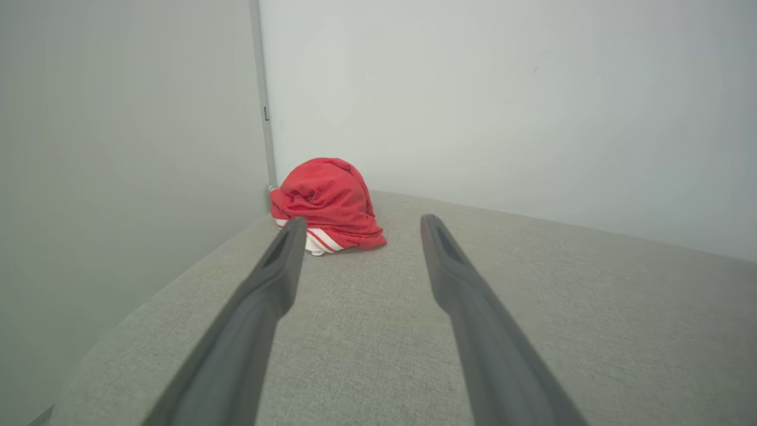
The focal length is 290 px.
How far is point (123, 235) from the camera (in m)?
0.496
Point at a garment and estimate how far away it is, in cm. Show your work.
Position in the image: (322, 196)
Opposite edges: (305, 162), (337, 250)
Size in pixels = √((337 − 305)² + (250 − 162)²) = 94 px
Real size ≈ 12.6 cm
Depth = focal length × real size ÷ size in pixels = 290 × 12.6 ÷ 94 = 38.9 cm
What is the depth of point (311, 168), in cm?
38.3
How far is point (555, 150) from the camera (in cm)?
62.5
